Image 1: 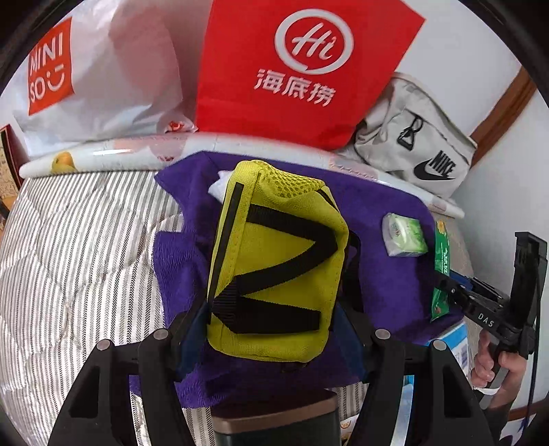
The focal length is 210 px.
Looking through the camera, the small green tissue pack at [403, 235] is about 23.4 cm away.
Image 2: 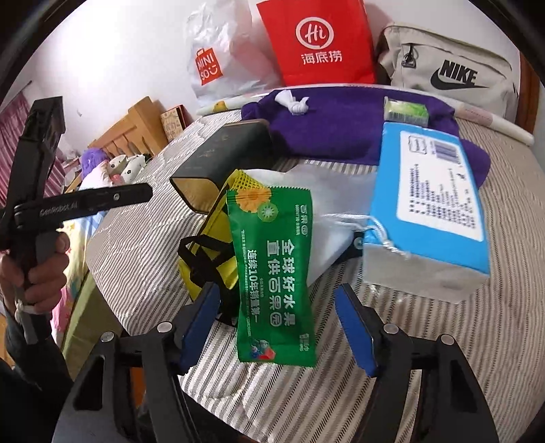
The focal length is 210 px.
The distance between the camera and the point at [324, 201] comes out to 15.2 cm.
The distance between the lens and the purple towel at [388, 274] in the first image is 22.9 cm.
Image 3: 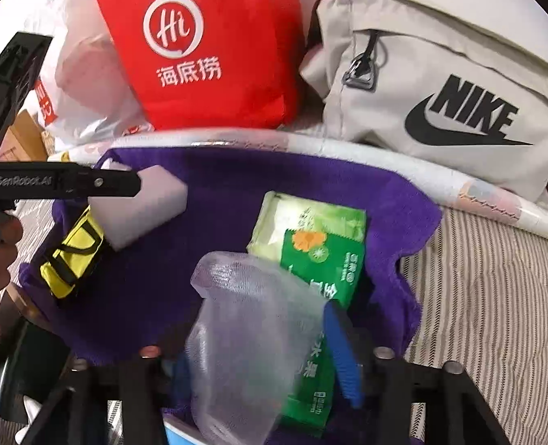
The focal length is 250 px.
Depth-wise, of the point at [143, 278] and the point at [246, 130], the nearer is the point at [143, 278].
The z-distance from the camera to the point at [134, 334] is 15.6 cm.
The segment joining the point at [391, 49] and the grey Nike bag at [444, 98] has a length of 6.4 cm.
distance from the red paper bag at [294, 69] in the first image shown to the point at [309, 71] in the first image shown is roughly 1.6 cm
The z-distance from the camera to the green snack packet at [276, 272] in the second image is 12.6 cm.
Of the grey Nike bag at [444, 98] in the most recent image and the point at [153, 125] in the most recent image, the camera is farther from the point at [153, 125] in the most recent image.
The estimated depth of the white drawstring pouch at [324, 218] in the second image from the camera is 14.0 cm.
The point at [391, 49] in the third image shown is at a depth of 16.7 cm.
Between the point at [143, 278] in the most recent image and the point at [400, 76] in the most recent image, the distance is 28.5 cm.
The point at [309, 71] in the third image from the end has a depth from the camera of 18.0 cm.
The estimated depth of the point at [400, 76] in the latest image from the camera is 17.3 cm.
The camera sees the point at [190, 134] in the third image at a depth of 25.3 cm.
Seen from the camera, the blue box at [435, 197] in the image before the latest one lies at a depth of 10.8 cm.
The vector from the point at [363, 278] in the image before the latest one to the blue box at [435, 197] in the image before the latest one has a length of 7.9 cm.
